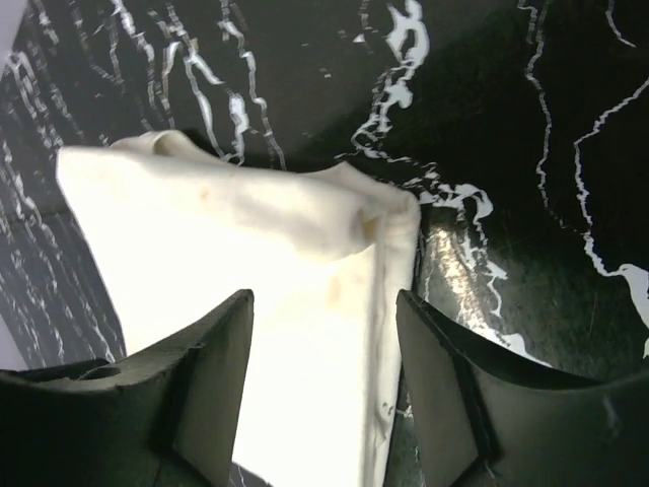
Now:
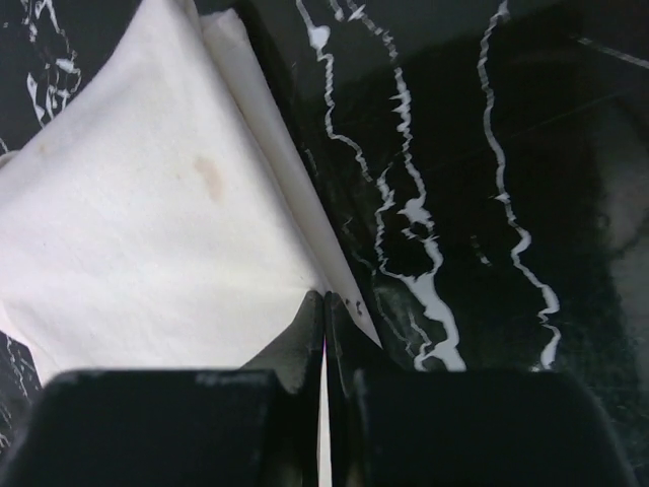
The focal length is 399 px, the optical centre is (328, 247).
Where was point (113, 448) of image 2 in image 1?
on the gripper
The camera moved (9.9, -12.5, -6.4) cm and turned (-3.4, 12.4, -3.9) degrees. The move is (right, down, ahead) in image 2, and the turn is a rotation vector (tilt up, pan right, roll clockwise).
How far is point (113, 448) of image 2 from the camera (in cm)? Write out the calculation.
Same point in image 1: it moves with the camera, so can't triangulate
Estimated depth ≈ 3.0 cm
